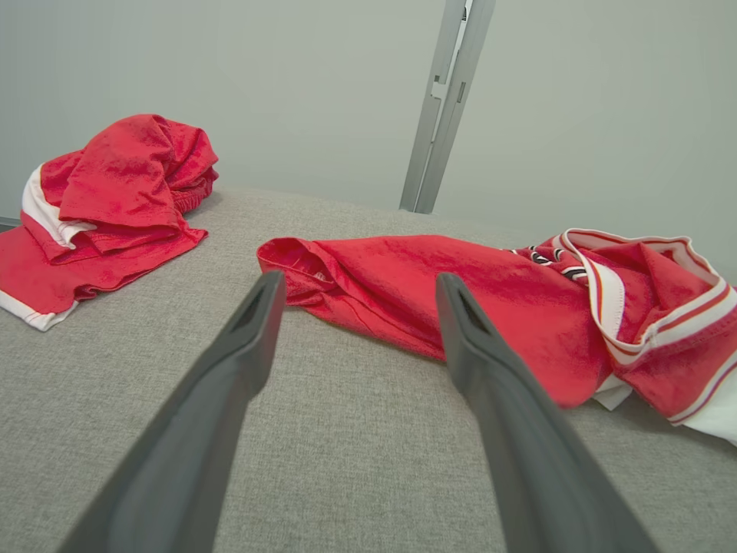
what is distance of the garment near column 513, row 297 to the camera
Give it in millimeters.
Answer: About 265 millimeters.
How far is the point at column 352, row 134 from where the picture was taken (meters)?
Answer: The depth is 0.716 meters.
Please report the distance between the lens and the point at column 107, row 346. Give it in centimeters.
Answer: I'd estimate 22.6 centimeters.
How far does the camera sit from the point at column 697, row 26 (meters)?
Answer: Somewhere near 0.612 meters.
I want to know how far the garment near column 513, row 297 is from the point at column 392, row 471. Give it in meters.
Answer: Roughly 0.140 meters.
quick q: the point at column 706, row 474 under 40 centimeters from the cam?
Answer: yes
